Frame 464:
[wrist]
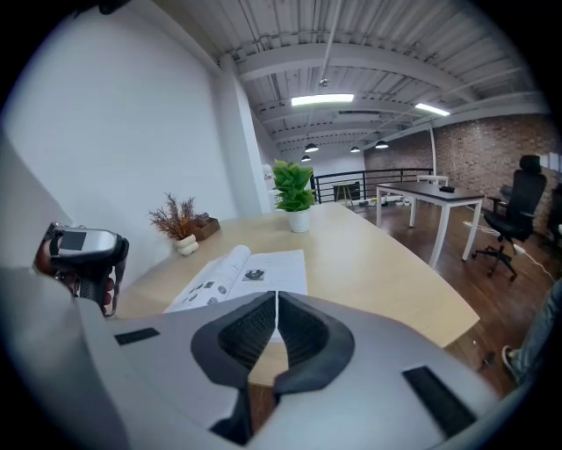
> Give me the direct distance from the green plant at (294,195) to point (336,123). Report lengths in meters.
5.444 m.
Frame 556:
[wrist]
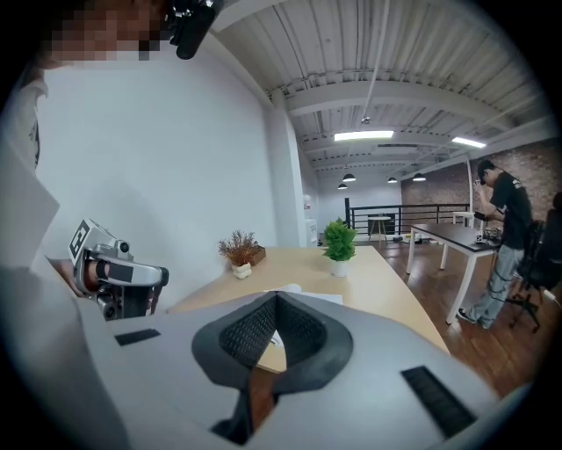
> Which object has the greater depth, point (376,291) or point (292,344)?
Point (376,291).
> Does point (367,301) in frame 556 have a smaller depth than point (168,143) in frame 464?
Yes.
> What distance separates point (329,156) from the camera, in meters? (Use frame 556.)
4.658 m.
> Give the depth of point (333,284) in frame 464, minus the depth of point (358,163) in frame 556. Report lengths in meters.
-4.097 m.
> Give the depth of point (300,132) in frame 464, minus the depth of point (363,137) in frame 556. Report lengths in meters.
2.254 m.
